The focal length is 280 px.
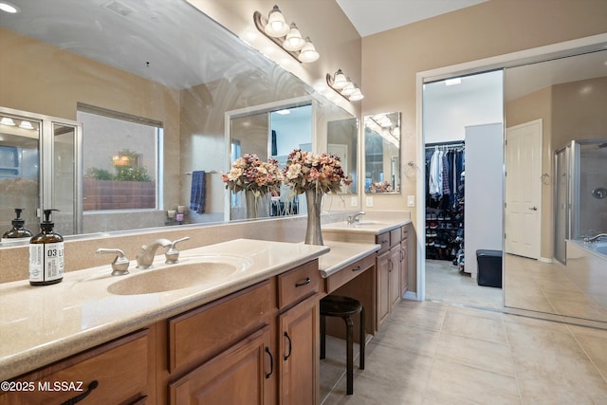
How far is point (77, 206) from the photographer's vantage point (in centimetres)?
103

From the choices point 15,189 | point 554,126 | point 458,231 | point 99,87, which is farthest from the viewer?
point 458,231

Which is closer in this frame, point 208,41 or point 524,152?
point 208,41

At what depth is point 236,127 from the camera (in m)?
1.71

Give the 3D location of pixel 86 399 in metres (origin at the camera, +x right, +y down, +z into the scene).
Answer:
(-0.41, 0.37, 0.54)

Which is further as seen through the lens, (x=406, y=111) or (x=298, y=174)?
(x=406, y=111)

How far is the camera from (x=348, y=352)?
166 centimetres

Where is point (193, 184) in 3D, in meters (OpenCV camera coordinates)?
(-0.56, -0.09, 1.44)

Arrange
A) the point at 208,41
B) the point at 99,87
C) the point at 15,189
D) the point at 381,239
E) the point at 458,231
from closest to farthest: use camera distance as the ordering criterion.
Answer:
the point at 15,189
the point at 99,87
the point at 208,41
the point at 381,239
the point at 458,231

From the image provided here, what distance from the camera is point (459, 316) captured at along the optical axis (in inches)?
109

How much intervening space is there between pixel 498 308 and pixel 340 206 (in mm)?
1939

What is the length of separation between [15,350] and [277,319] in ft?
2.47

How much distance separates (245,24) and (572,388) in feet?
9.66

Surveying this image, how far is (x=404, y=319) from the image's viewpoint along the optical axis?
2.71 m

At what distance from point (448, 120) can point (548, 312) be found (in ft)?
11.4

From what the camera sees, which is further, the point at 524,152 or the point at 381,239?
the point at 524,152

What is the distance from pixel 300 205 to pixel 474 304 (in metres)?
2.28

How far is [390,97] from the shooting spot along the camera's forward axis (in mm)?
3385

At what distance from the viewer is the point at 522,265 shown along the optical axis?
3055 millimetres

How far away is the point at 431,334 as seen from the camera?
2404mm

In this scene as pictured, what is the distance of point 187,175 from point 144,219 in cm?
29

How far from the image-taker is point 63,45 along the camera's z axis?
3.12 ft

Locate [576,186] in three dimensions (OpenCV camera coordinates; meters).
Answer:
(2.71, -0.16, 2.83)
